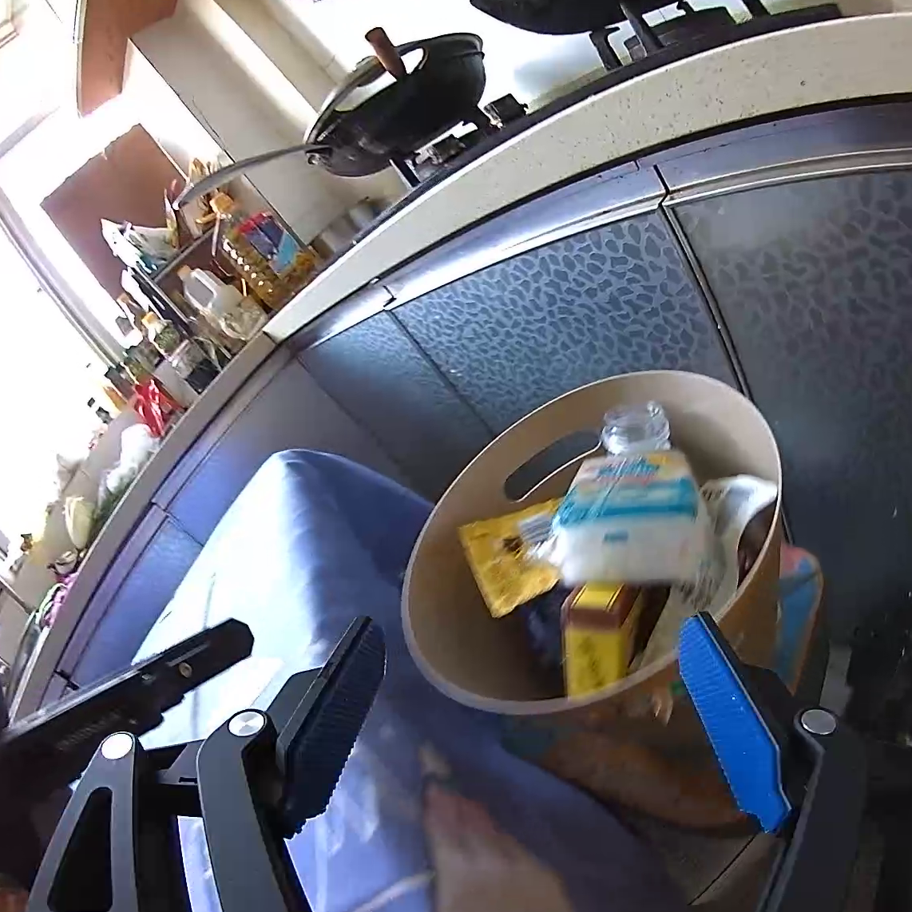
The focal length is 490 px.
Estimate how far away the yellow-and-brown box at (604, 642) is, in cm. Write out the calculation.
Actual size ≈ 3.0 cm
Edges: (562, 640), (635, 644)
Size in pixels = sqrt((635 - 562)^2 + (644 - 640)^2) = 73 px
Distance from the camera = focal length * actual size / size in pixels = 490 * 3.0 / 73 = 20.1 cm
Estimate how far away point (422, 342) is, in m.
0.558
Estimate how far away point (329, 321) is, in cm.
63.9
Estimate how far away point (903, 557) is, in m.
0.366
